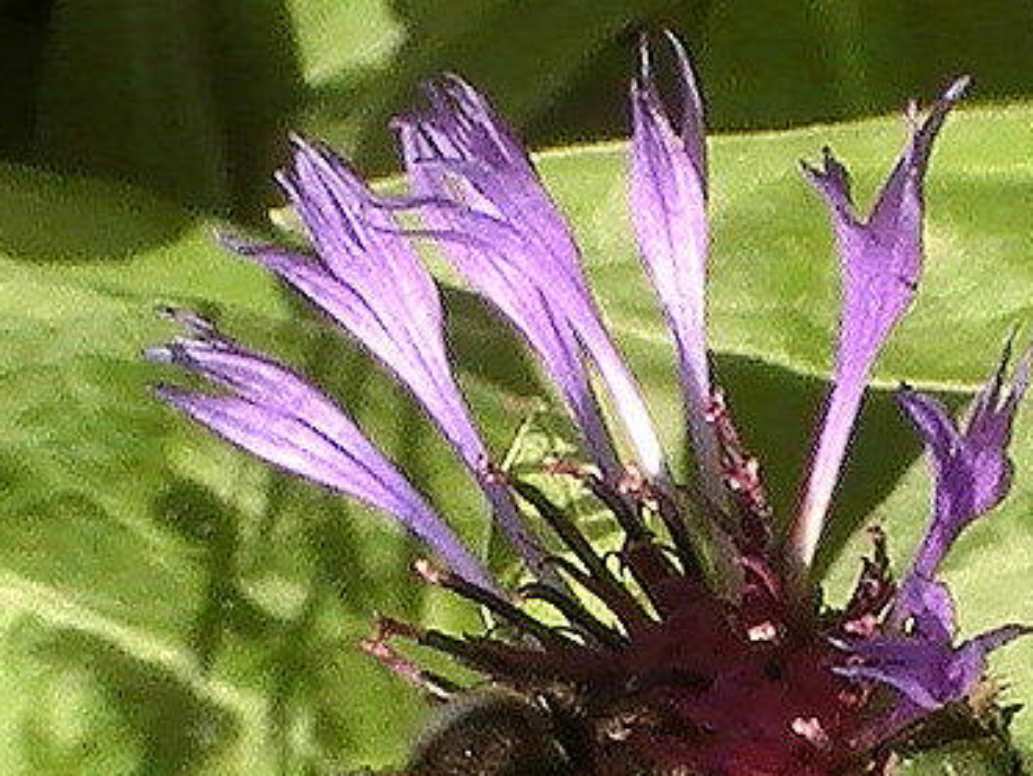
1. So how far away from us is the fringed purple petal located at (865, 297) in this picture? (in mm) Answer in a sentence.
From the viewpoint of this photo, the fringed purple petal located at (865, 297) is 166 millimeters away.
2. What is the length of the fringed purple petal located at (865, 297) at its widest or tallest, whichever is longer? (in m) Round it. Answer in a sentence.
The longest visible dimension of the fringed purple petal located at (865, 297) is 0.02 meters.
